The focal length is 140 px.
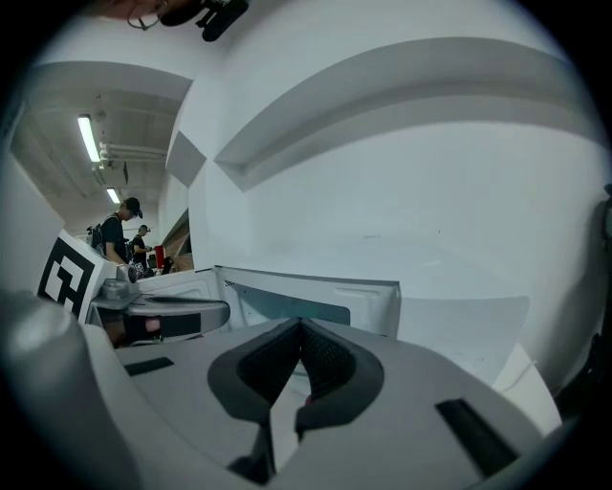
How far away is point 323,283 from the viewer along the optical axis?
0.473ft

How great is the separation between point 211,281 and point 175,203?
74.14 inches

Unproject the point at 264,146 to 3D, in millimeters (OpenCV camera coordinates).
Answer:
(-183, -432, 556)

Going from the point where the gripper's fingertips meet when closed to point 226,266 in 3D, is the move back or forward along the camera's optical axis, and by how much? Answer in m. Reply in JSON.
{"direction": "forward", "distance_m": 0.165}

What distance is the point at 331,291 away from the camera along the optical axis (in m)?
0.140

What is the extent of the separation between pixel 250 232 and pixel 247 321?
0.447 m

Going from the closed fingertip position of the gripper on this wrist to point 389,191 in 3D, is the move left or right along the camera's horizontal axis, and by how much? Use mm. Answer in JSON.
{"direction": "right", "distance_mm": 229}

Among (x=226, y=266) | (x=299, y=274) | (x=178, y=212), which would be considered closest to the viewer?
(x=299, y=274)

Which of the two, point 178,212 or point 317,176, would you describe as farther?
point 178,212

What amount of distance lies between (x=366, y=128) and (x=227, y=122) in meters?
0.572

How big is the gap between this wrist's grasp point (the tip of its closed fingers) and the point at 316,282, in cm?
4.8

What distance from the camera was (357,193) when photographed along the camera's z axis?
0.387m

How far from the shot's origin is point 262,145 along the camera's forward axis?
1.801ft

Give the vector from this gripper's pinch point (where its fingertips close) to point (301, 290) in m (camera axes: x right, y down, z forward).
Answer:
(0.002, 0.000, 0.056)

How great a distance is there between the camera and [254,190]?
0.636 meters

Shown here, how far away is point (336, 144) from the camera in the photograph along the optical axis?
0.401 metres

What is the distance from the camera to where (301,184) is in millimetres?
488

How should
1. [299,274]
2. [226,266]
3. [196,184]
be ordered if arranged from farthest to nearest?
1. [196,184]
2. [226,266]
3. [299,274]

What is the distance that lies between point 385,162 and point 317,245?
1.053 ft

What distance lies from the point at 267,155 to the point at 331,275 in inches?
25.04

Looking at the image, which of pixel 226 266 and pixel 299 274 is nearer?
pixel 299 274

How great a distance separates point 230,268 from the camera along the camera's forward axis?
258 millimetres

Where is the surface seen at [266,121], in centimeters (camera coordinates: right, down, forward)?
(-13.7, -42.9, 40.4)

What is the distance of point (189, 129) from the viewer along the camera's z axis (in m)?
0.462

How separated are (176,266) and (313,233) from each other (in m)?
3.238

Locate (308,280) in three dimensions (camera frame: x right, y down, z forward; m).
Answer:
(0.003, 0.040, 0.155)
